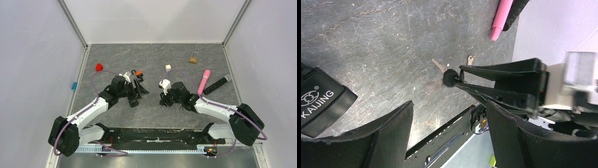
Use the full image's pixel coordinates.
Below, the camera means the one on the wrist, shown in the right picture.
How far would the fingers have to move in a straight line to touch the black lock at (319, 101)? 12.6 centimeters
